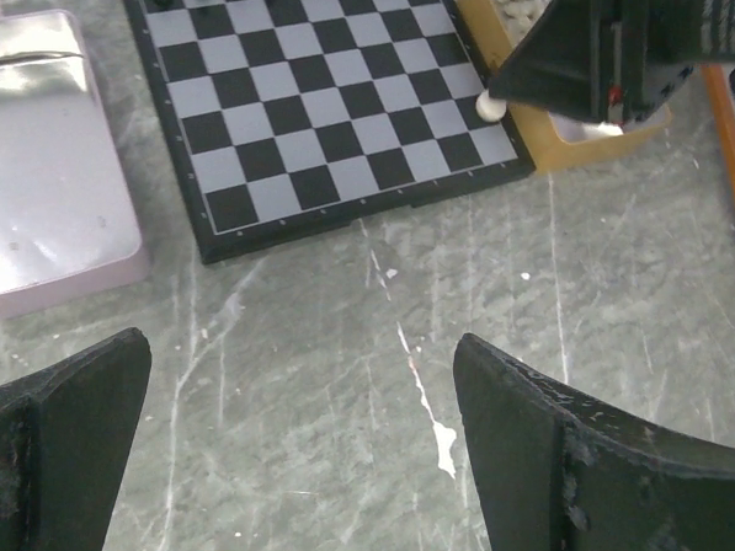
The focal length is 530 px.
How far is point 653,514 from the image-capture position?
63 mm

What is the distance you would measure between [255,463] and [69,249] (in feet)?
0.635

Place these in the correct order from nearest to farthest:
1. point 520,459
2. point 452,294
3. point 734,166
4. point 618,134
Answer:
point 520,459, point 452,294, point 618,134, point 734,166

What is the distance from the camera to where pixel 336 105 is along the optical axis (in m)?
0.421

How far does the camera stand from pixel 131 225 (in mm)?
363

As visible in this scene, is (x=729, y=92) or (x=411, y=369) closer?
(x=411, y=369)

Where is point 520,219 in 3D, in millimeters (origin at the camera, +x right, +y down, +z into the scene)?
(125, -46, 454)

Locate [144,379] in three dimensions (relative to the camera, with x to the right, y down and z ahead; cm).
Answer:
(-6.2, 2.9, 14.2)

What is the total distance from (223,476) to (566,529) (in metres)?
0.294

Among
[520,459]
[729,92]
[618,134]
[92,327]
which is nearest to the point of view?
[520,459]

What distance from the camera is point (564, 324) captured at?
17.15 inches

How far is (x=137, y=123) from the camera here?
0.389 metres

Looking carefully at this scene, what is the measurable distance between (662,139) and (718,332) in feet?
0.607

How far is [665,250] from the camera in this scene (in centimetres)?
48.5

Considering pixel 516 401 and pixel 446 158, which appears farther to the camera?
pixel 446 158

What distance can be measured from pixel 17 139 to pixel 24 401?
0.359m

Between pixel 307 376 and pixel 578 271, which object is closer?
pixel 307 376

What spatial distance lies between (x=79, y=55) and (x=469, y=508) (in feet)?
1.418

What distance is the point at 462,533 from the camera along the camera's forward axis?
365mm

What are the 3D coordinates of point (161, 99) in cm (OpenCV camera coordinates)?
(-15.4, -13.2, 38.4)

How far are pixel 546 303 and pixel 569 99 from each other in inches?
7.43

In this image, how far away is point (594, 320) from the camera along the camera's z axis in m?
0.444

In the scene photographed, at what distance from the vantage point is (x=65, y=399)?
9.6 cm
